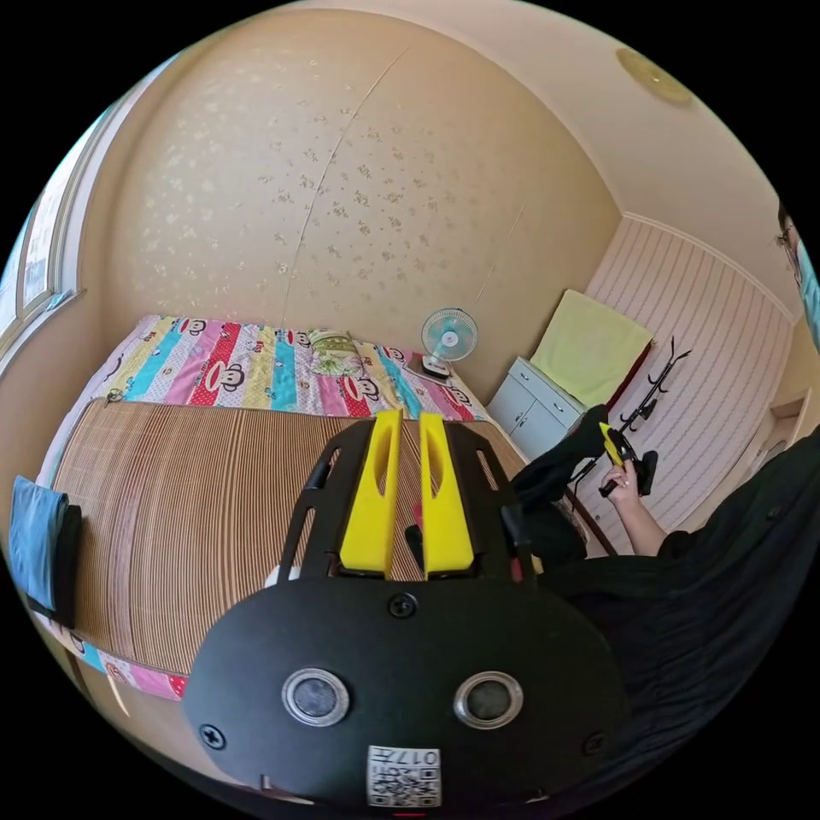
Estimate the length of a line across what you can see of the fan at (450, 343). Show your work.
Actual size ≈ 30.4 cm
Endpoints: (424, 343), (476, 343)
Size in pixels = 476 − 424 = 52 px
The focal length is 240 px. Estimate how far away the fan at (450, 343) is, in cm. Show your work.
Depth = focal length × actual size / size in pixels = 240 × 30.4 / 52 = 140.3 cm
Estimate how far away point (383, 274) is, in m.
1.184
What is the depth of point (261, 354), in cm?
89.8
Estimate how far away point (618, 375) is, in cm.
139.4
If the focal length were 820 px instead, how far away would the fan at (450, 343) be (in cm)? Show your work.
Depth = focal length × actual size / size in pixels = 820 × 30.4 / 52 = 479.4 cm
